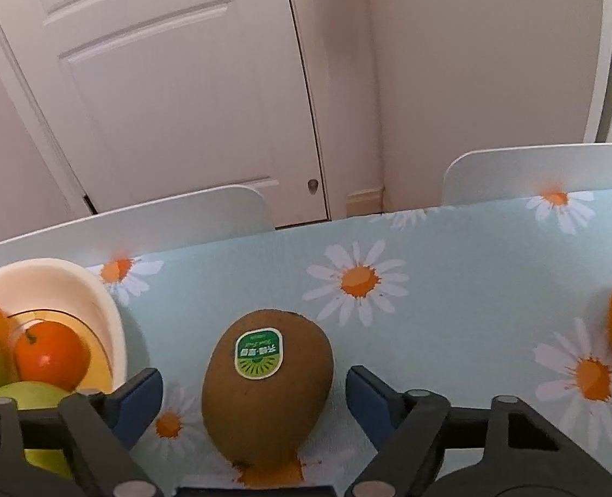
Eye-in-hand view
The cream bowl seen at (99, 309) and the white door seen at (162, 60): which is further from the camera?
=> The white door
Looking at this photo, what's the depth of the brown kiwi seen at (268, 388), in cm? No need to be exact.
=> 13 centimetres
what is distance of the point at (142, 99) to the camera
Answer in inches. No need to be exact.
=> 39 inches
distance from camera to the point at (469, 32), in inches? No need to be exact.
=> 18 inches
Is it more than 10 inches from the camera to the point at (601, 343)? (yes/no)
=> No
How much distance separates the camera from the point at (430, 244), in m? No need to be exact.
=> 0.22 metres
